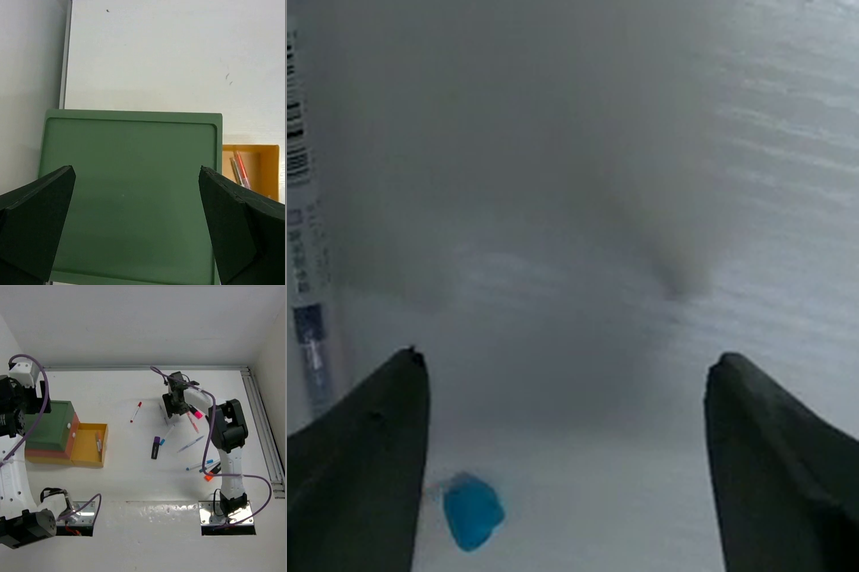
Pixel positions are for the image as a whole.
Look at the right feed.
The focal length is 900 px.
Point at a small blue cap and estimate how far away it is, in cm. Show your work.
Pixel: (472, 513)
Opposite edges: (446, 488), (490, 531)
Apparent span = √((490 − 446)² + (531 − 488)²) = 62 px
Actual span ≈ 1.2 cm
Depth = focal length × actual span ÷ apparent span = 900 × 1.2 ÷ 62 = 17.4 cm
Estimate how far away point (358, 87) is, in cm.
14.2
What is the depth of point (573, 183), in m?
0.151
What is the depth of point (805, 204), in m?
0.154
